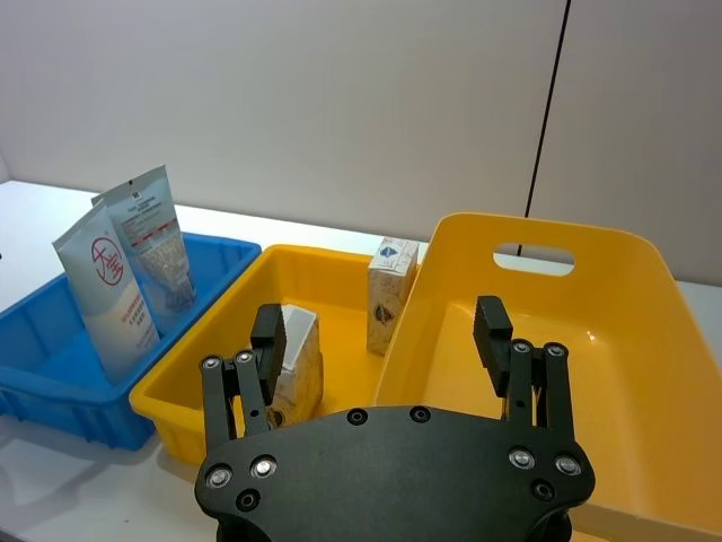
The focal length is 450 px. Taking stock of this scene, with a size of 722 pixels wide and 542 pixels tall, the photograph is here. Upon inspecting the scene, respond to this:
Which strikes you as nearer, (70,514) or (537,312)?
(70,514)

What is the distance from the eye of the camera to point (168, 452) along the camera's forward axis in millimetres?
353

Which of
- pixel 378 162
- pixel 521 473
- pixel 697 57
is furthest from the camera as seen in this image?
pixel 378 162

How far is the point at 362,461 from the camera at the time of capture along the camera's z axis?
108mm

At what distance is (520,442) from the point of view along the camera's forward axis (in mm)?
110

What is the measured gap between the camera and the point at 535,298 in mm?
481

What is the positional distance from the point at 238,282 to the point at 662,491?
38.5 cm

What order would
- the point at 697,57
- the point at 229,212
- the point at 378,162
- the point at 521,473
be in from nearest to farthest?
the point at 521,473 < the point at 697,57 < the point at 378,162 < the point at 229,212

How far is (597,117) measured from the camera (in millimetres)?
487

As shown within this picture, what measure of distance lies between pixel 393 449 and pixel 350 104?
52.8 centimetres

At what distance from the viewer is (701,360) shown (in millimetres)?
303

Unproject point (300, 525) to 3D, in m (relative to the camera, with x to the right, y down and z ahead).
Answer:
(-0.014, 0.055, 0.095)

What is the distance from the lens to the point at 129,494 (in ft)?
1.078

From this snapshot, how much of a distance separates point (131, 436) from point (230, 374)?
249mm

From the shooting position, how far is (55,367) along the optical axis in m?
0.422

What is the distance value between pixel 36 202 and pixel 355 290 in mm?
606

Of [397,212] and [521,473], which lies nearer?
[521,473]

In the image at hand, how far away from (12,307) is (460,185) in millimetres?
507

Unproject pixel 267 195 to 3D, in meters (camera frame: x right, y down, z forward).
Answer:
(-0.147, -0.114, 0.683)

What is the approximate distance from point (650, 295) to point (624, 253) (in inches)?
1.90

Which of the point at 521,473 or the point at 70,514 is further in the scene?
the point at 70,514

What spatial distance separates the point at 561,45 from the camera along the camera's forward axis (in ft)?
1.528

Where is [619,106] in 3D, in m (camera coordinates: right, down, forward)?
(0.277, -0.177, 0.474)
